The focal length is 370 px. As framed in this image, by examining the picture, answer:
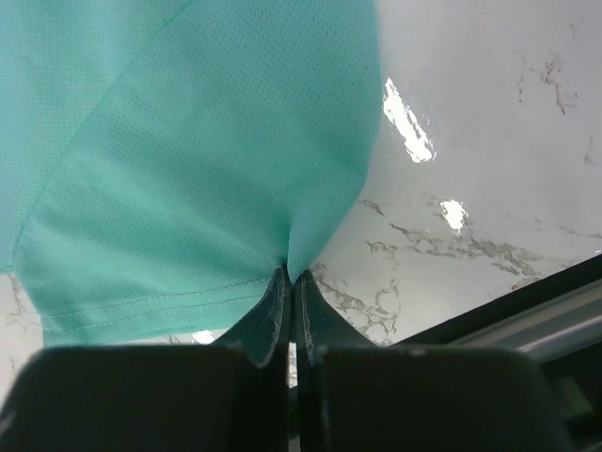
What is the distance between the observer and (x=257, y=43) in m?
0.122

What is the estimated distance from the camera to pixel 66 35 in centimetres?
12.7

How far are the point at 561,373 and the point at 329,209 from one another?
11.8 cm

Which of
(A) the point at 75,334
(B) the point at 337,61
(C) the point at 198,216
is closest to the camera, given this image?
(B) the point at 337,61

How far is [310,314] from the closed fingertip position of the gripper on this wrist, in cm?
5.4

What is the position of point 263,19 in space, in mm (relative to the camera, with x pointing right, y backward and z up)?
(-11, -119, 67)

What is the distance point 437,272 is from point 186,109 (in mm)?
114

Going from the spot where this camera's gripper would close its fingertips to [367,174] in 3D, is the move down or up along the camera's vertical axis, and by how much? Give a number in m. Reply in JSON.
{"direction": "up", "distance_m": 0.040}

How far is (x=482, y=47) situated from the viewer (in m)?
0.117

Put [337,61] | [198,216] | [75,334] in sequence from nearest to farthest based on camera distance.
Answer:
[337,61], [198,216], [75,334]

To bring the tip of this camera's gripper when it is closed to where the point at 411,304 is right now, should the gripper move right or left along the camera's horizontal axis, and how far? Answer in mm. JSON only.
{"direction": "right", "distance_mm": 49}

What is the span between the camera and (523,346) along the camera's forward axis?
0.496 ft

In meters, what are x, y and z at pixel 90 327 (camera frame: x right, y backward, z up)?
(-0.098, -0.172, -0.047)

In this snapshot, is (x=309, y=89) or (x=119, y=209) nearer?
(x=309, y=89)

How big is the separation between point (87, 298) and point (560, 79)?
0.205 meters

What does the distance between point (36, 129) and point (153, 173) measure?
0.048 m

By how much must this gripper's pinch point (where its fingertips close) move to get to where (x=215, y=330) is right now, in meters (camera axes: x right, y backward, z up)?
(-0.036, -0.019, -0.026)

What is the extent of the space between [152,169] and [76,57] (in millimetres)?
46

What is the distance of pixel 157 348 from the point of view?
0.034 meters

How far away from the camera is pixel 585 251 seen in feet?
0.453

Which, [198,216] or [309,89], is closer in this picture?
[309,89]

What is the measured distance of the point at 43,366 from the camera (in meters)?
0.033

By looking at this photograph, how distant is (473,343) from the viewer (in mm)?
155

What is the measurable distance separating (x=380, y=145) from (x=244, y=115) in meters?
0.050

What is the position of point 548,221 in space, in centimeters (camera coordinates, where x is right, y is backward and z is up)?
(9.3, -13.5, 0.2)

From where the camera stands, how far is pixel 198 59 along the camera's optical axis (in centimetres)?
12.5
